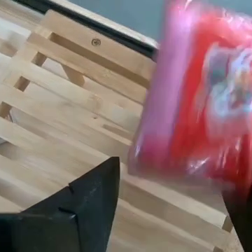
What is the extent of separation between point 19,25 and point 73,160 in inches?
12.90

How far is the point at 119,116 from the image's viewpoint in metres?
0.196

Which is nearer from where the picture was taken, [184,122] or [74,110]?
[184,122]

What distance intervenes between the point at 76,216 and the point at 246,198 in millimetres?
57

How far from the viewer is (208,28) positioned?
83 mm

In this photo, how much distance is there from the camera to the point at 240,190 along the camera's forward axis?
74 millimetres

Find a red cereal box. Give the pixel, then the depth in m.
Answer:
(201, 105), 0.077 m

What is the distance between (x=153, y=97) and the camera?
0.081 meters

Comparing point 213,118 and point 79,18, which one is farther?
point 79,18

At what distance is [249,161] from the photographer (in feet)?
0.236

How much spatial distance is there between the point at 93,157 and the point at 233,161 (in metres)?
0.133

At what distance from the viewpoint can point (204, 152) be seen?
74mm

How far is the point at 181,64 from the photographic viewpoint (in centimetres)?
8.1

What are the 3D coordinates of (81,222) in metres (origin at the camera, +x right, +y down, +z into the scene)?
(-0.012, 0.026, 0.062)

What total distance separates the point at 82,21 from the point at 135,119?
279 mm

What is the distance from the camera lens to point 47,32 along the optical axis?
0.706 feet

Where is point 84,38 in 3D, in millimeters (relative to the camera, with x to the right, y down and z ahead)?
(-38, -81, 214)
